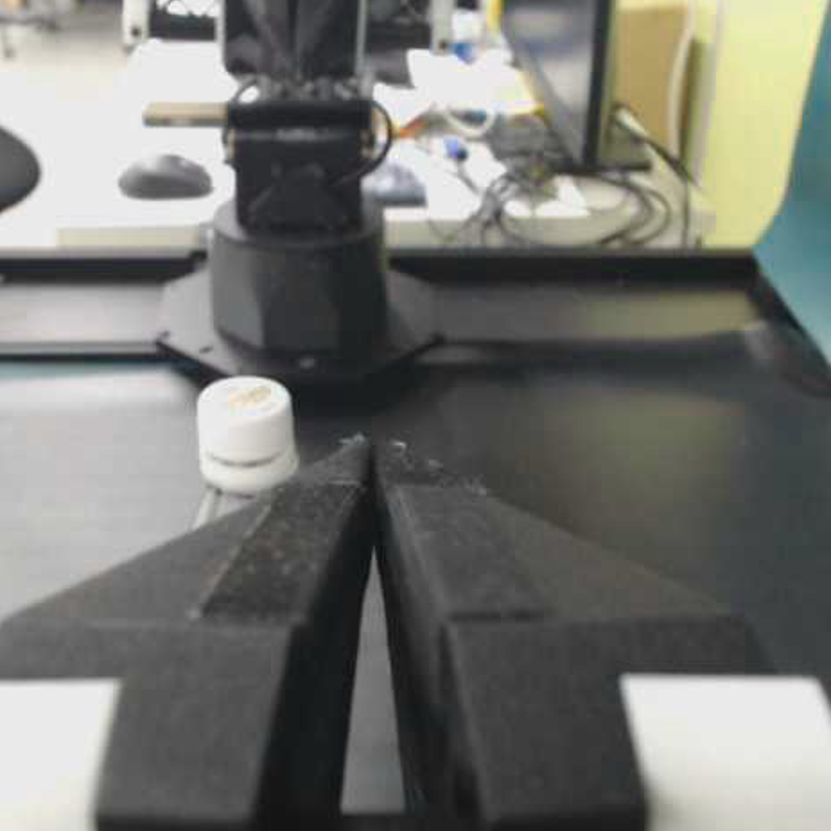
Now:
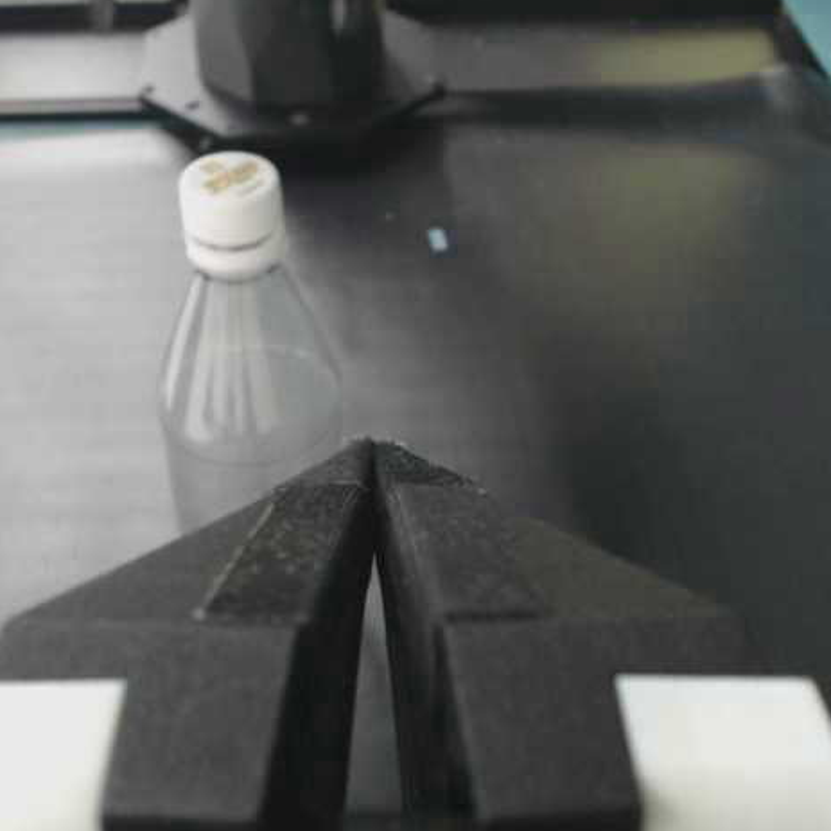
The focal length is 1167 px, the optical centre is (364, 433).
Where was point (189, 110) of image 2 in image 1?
[202, 353]
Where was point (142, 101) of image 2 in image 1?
[158, 345]
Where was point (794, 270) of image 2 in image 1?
[782, 508]
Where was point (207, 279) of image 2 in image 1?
[219, 493]
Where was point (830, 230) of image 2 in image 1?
[815, 472]
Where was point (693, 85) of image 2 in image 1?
[678, 339]
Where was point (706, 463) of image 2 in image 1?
hidden
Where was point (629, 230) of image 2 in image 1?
[621, 469]
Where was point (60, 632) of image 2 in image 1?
on the gripper
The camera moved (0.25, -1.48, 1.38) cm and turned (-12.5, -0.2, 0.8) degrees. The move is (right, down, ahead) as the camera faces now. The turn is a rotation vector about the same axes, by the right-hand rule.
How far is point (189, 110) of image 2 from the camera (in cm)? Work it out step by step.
Same point in image 1: (202, 353)
Lens distortion: small
Corrected for the turn = (202, 353) rotated by (12.5, 0.2, -0.8) degrees = (197, 92)
Shift in y = 92 − 110 = -18 px
Pixels from centre = 92 − 433 = -341 px
Depth = (focal length × move down − pixels from centre × move ahead) / shift = (1167 × (-1.48) − (-341) × 1.38) / (-18) = (-1727.16 − (-470.58)) / (-18) = -1256.58 / (-18) = 69.8 cm
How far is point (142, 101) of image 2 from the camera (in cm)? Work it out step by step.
Same point in image 1: (158, 345)
Lens distortion: small
Corrected for the turn = (158, 345) rotated by (12.5, 0.2, -0.8) degrees = (151, 84)
Shift in y = 84 − 101 = -17 px
Pixels from centre = 84 − 433 = -349 px
Depth = (focal length × move down − pixels from centre × move ahead) / shift = (1167 × (-1.48) − (-349) × 1.38) / (-17) = (-1727.16 − (-481.62)) / (-17) = -1245.54 / (-17) = 73.3 cm
